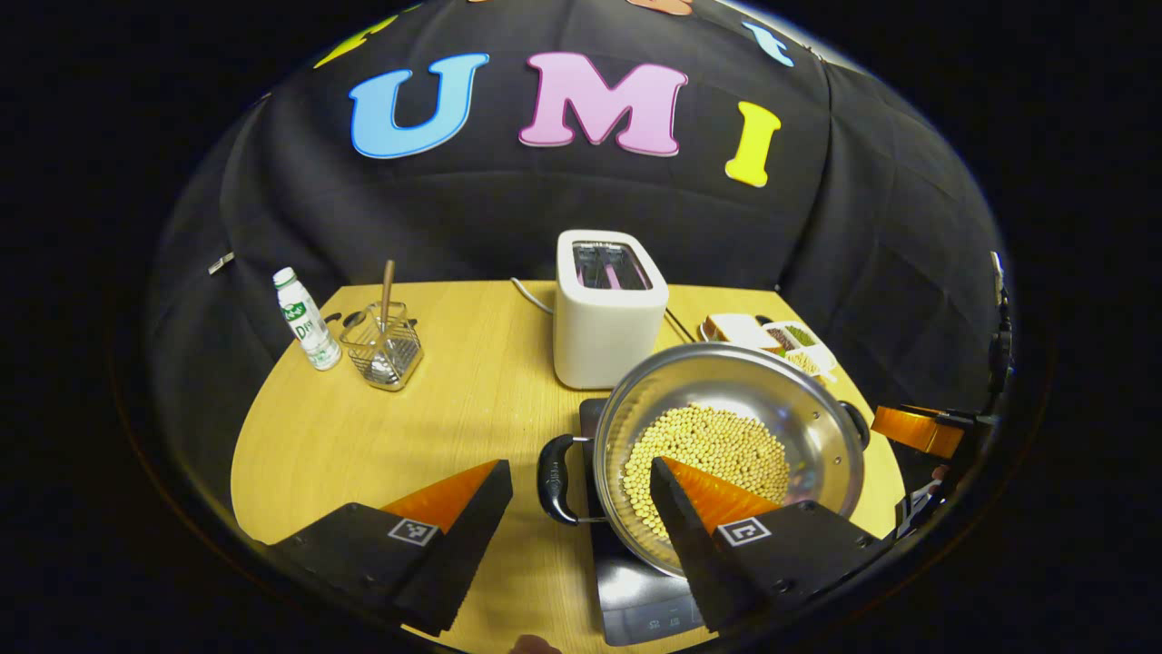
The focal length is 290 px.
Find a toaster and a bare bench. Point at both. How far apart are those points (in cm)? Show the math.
Toaster: pixel (608, 309), depth ≈ 29.0 cm
Bare bench: pixel (363, 436), depth ≈ 24.3 cm
Difference across the image ≈ 32.1 cm
Depth difference = 29.0 − 24.3 = 4.7 cm
Distance = √(difference across the image² + depth difference²) = √(32.1² + 4.7²) = 32.4 cm
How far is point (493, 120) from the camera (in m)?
0.443
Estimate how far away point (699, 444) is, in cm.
26.1
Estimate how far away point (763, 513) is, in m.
0.068
